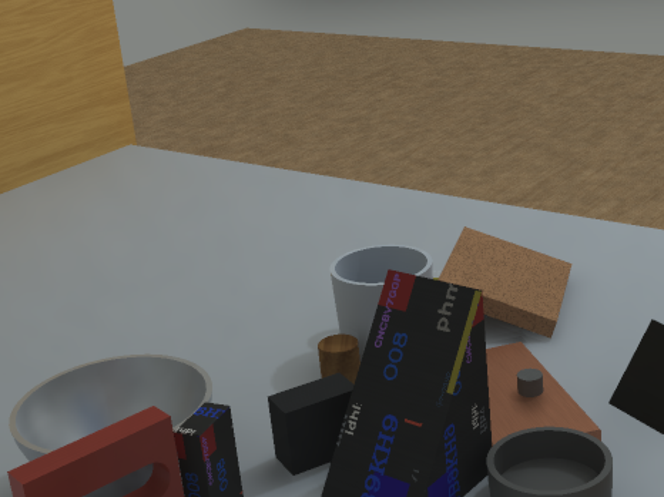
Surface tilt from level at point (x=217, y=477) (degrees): 90
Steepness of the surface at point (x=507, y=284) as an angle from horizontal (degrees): 20
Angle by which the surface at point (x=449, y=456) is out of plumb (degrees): 0
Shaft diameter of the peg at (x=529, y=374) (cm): 2.0
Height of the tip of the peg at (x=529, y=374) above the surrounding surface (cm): 1.5
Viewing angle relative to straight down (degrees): 68
